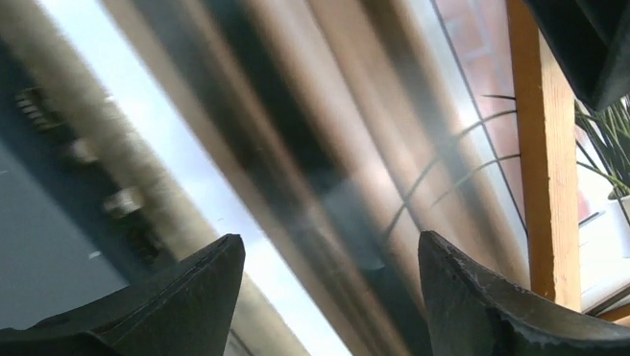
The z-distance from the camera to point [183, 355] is 96 mm.
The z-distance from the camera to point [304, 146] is 182 mm.
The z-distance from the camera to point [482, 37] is 174 mm.
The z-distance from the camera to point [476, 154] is 193 mm.
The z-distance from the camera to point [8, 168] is 135 mm.
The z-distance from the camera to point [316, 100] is 176 mm.
